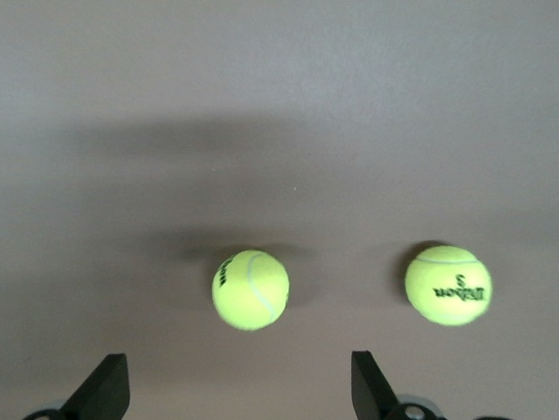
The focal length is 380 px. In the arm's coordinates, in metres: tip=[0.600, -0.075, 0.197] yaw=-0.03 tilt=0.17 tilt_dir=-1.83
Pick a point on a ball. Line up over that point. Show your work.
Ball: pixel (250, 283)
Going straight down, the gripper lands at: (259, 226)
Error right in the image ~ -0.005 m
Error up in the image ~ -0.029 m
Image right, in the arm's axes = (cos(yaw), sin(yaw)) = (cos(-0.03), sin(-0.03)) = (1.000, -0.030)
Image up, in the arm's axes = (-sin(yaw), cos(yaw)) = (0.030, 1.000)
Move = error right * image right + error up * image up = -0.005 * (1.000, -0.030) + (-0.029) * (0.030, 1.000) = (-0.006, -0.029) m
Goal = tip + move = (0.600, -0.075) + (-0.006, -0.029) = (0.594, -0.104) m
Length of the move = sqrt((-0.006)**2 + (-0.029)**2) = 0.030 m
Lined up before moving (within 0.02 m)? 0.030 >= 0.02, so no
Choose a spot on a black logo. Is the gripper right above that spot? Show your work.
Black logo: pixel (464, 292)
Going straight down, the gripper lands at: (259, 226)
Error right in the image ~ 0.165 m
Error up in the image ~ -0.036 m
Image right, in the arm's axes = (cos(yaw), sin(yaw)) = (cos(-0.03), sin(-0.03)) = (1.000, -0.030)
Image up, in the arm's axes = (-sin(yaw), cos(yaw)) = (0.030, 1.000)
Move = error right * image right + error up * image up = 0.165 * (1.000, -0.030) + (-0.036) * (0.030, 1.000) = (0.164, -0.041) m
Goal = tip + move = (0.600, -0.075) + (0.164, -0.041) = (0.764, -0.116) m
Length of the move = sqrt(0.164**2 + (-0.041)**2) = 0.169 m
Lined up (within 0.02 m)? 0.169 >= 0.02, so no
